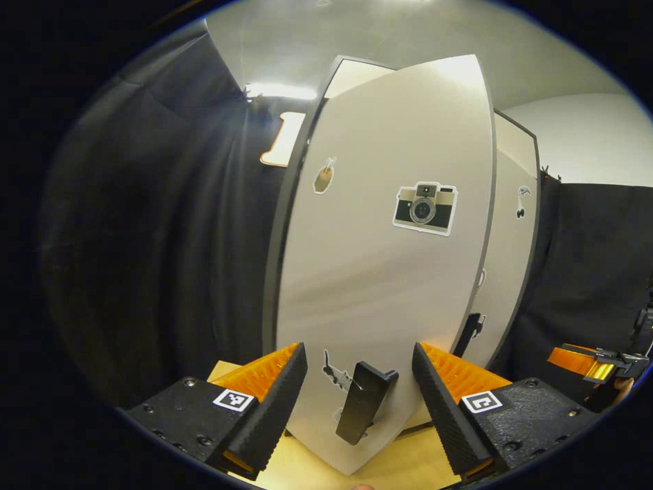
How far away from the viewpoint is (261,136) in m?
0.886

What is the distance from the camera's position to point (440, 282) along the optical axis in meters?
0.122

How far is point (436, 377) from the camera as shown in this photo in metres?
0.084

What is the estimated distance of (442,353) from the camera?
108 millimetres

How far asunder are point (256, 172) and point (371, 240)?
0.867m

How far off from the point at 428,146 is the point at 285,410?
0.687 feet

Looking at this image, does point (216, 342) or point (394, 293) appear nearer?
point (394, 293)

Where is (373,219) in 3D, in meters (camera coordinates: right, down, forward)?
(0.038, -0.023, 0.173)

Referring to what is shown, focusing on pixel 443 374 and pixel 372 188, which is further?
pixel 372 188

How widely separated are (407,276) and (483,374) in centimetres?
9.0

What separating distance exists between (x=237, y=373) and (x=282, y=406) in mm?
32

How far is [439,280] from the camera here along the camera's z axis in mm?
123

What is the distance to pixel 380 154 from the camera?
0.174 meters

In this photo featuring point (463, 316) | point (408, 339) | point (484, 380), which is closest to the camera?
point (484, 380)

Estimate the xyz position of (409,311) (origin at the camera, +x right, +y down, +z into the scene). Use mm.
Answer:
(56, 53, 138)

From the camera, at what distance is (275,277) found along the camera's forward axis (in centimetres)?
29.6

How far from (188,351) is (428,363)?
0.968 m

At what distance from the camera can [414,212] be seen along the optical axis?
0.470 feet

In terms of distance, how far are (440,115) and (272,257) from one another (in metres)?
0.268

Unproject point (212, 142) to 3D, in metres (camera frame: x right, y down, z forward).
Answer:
(-0.496, -0.473, 0.743)

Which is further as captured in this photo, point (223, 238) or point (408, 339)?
point (223, 238)

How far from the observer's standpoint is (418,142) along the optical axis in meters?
0.142

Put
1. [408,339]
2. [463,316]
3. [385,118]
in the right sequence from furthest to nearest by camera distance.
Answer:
[385,118] → [408,339] → [463,316]
